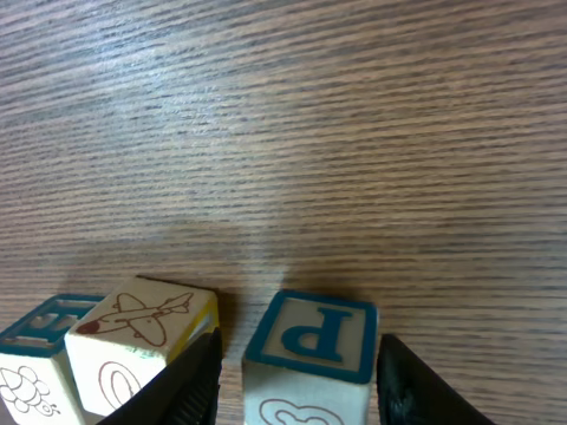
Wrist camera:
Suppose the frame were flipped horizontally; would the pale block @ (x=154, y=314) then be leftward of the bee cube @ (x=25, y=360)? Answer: yes
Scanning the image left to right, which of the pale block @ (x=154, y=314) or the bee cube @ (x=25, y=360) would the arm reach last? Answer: the pale block
